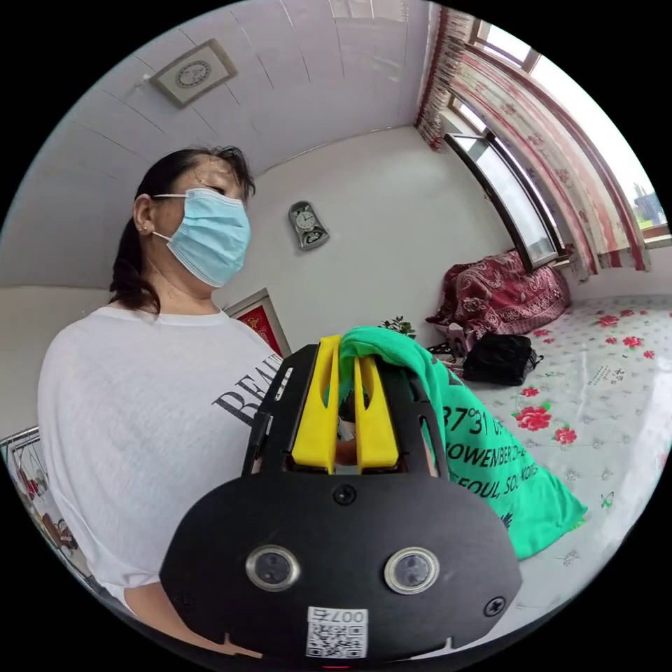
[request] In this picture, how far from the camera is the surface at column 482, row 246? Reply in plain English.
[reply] Its depth is about 1.61 meters.
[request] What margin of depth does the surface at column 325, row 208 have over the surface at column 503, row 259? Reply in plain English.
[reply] 0.43 meters behind.
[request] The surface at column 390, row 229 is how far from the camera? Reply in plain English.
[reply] It's 1.74 meters away.
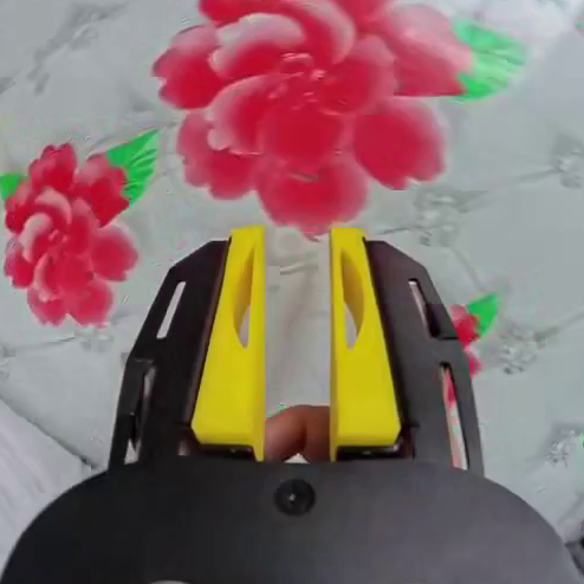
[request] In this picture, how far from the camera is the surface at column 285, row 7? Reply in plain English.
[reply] Its depth is about 0.18 meters.
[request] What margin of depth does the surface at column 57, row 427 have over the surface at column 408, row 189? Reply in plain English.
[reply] 0.05 meters behind.
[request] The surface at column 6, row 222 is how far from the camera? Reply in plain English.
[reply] It's 0.22 meters away.
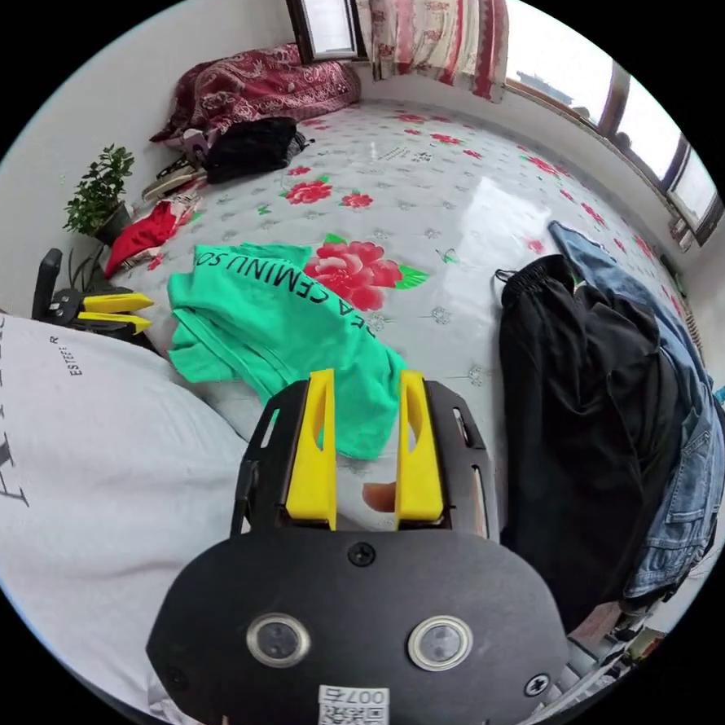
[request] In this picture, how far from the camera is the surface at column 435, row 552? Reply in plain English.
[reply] Its depth is about 0.04 meters.
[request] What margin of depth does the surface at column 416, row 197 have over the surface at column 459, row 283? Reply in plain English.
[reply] 0.12 meters behind.
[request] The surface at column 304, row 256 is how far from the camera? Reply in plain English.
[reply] It's 0.49 meters away.
